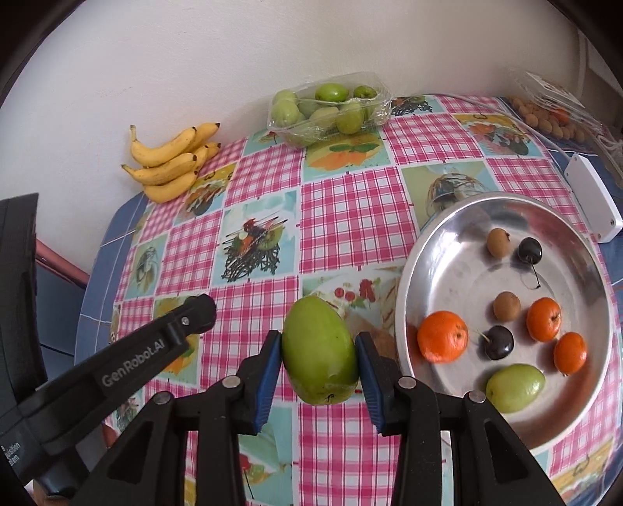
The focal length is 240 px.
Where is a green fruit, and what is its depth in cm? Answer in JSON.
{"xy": [319, 354], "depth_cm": 10.2}
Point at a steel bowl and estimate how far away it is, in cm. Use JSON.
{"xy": [451, 271], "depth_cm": 19.3}
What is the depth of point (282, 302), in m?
0.239
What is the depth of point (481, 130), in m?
0.242
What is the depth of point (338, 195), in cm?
26.9
